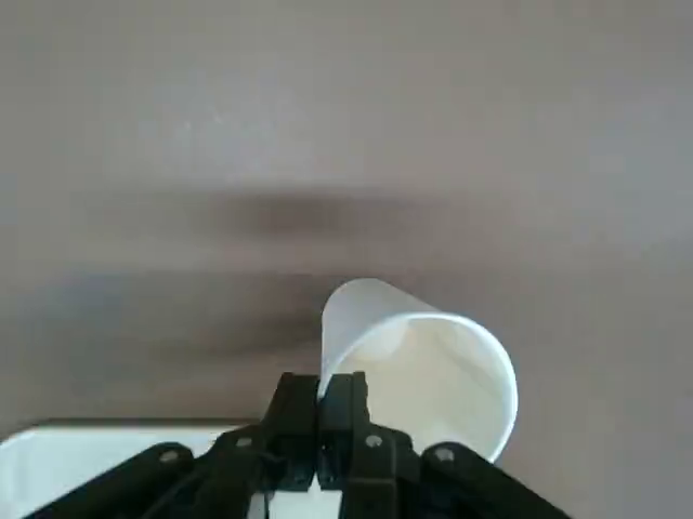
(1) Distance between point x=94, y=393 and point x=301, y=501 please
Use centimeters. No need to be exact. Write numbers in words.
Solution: Seventeen centimetres
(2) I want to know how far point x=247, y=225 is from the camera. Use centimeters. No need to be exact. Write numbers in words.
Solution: Twenty-eight centimetres
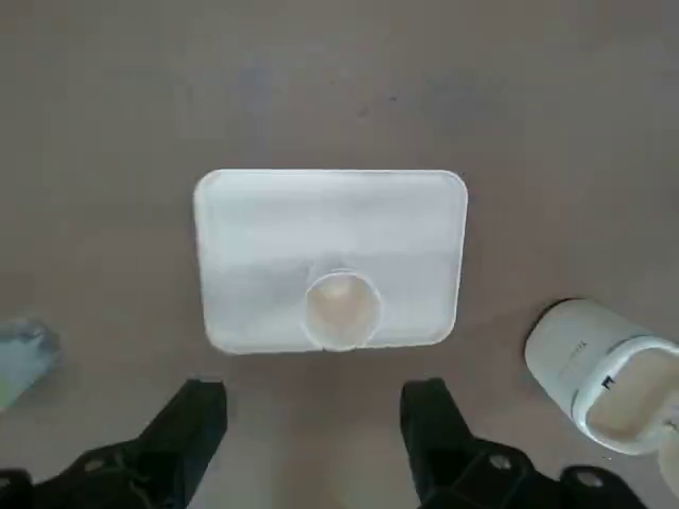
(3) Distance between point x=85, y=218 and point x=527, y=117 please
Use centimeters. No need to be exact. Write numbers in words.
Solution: Fifty centimetres
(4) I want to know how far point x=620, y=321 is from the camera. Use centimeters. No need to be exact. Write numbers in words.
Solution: Forty-five centimetres
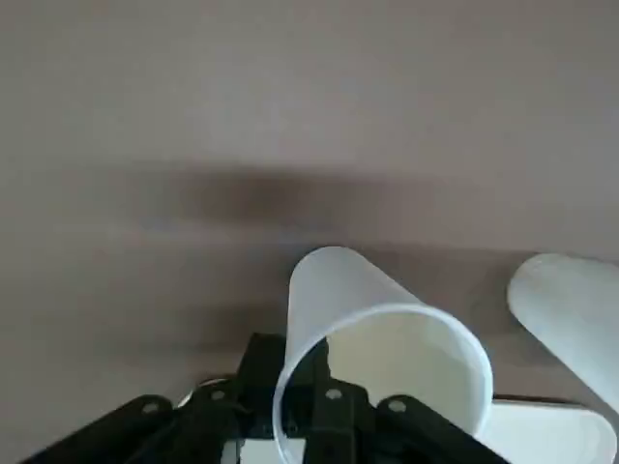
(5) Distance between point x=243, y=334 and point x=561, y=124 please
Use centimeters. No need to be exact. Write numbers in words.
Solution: Twenty-three centimetres
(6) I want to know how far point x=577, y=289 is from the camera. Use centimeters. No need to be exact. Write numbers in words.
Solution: Nineteen centimetres
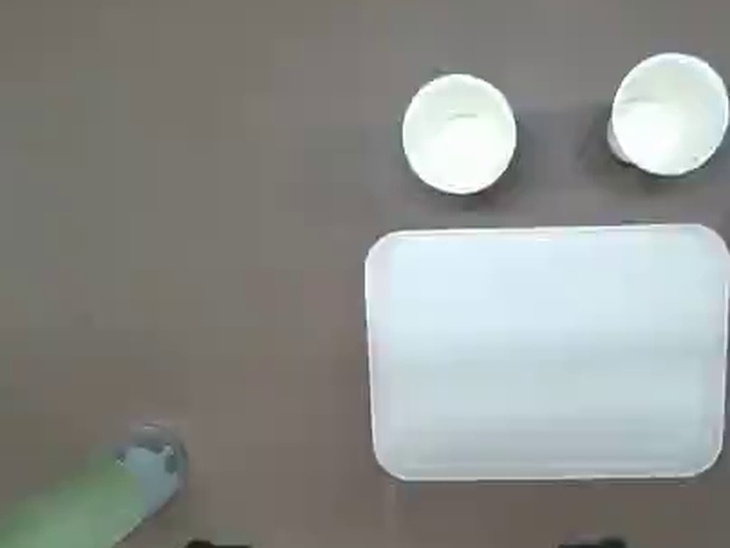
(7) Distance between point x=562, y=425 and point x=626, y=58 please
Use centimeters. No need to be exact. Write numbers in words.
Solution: Thirty-one centimetres
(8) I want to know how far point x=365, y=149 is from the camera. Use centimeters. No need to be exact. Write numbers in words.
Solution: Sixty centimetres
